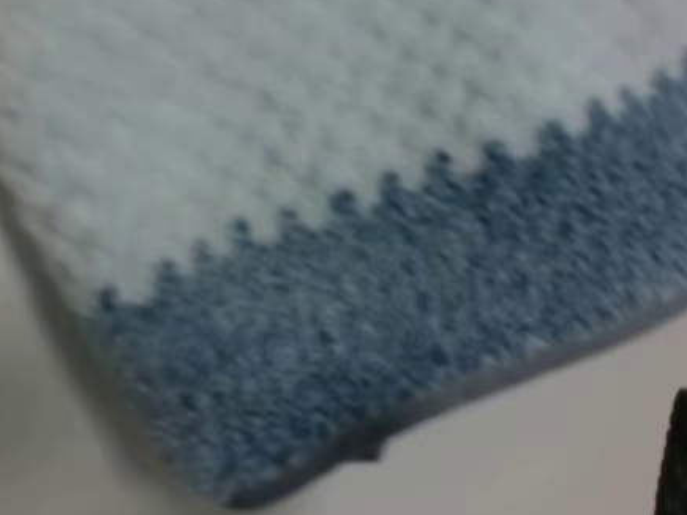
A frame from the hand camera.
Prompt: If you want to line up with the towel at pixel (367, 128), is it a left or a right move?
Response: With the gripper as reference, the towel at pixel (367, 128) sits to the right.

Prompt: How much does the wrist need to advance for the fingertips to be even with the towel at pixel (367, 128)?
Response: Moving straight along its axis, the tool tip reaches the level of the towel at pixel (367, 128) after 45 millimetres.

